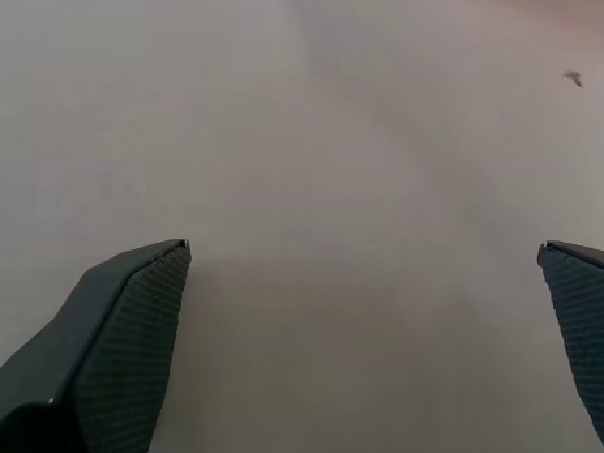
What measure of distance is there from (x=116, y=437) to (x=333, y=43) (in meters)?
0.118

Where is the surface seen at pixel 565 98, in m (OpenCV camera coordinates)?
(0.082, -0.040, 0.157)

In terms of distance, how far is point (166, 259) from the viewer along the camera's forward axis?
8.6cm

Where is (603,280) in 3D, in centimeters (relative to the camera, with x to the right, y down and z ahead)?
(4.7, 0.8, 7.9)

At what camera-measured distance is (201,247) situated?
10.5 centimetres

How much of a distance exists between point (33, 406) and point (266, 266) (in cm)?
5.5

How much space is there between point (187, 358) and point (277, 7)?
0.106m

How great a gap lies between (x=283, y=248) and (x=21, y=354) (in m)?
0.057

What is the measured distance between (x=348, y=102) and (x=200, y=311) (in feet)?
0.241

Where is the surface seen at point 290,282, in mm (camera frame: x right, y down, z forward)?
(-2, 11, 106)

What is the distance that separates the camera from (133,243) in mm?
103

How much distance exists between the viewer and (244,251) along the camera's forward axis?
107 mm

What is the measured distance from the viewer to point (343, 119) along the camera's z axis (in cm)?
13.7

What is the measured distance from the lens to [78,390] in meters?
0.059

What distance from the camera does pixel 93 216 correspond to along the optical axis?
0.105 metres

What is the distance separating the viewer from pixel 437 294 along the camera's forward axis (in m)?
0.106

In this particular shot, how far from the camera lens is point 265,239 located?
0.109m
